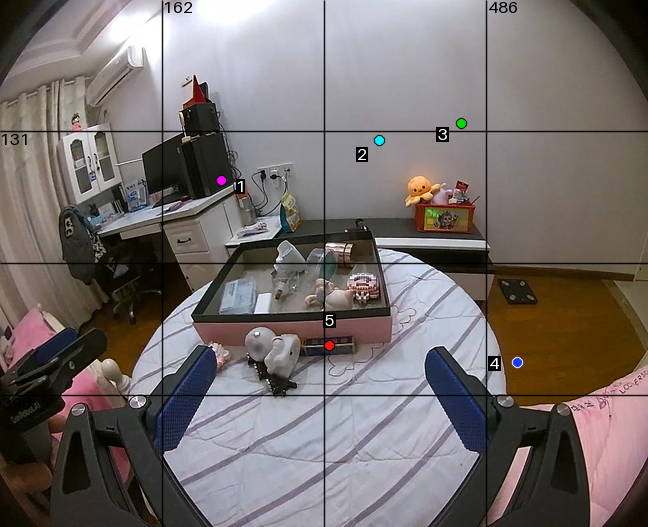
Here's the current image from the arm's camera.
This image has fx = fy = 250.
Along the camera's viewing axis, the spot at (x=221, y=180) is 136.5 cm out.
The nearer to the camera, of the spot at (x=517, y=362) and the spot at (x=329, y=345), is the spot at (x=329, y=345).
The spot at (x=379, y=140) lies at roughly 122.4 cm from the camera.
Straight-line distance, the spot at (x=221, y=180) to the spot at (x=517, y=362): 191.4 cm.
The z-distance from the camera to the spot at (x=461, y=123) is 103.4 cm.
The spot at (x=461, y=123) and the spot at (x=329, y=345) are 143.1 cm apart.
